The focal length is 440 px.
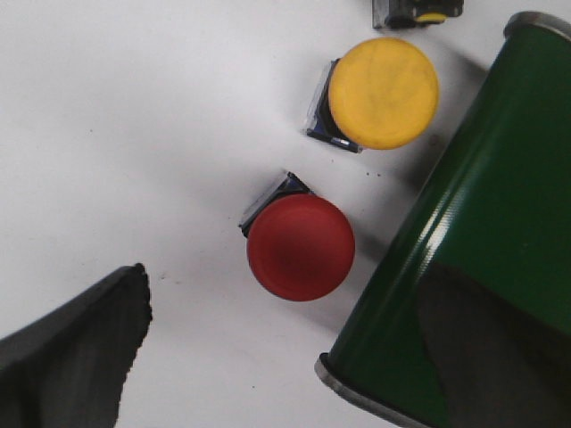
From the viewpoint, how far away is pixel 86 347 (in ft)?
0.267

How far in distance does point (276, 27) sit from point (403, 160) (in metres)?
0.093

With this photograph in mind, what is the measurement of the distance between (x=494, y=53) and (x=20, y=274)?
0.262m

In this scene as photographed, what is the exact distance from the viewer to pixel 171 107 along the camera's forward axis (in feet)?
0.705

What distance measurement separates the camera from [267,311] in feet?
0.757

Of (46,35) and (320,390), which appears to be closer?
(46,35)

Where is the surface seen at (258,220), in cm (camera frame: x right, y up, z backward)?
(-1.0, -0.9, -15.3)

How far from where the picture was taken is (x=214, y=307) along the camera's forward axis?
228mm

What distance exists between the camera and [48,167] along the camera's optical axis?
0.212 metres

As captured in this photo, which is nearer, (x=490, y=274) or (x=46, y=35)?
(x=490, y=274)

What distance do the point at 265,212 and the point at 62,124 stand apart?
0.122 m

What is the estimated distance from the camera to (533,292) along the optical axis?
169mm

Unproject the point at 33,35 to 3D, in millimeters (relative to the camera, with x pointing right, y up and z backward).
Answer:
(-118, 74, -205)

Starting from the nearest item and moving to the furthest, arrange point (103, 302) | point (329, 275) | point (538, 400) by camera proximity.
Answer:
point (538, 400) < point (103, 302) < point (329, 275)

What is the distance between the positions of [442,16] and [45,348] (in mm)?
185

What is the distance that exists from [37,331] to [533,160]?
164mm

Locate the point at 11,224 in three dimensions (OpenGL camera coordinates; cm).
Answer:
(-13.3, -1.5, -21.3)

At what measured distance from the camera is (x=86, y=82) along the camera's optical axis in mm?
210

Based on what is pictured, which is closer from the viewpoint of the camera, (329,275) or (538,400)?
(538,400)

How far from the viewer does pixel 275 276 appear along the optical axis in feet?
0.501

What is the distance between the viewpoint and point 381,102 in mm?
150

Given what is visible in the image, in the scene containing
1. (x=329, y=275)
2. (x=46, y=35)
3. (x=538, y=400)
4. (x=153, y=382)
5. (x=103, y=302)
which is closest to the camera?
(x=538, y=400)

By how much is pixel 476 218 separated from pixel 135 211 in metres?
0.156
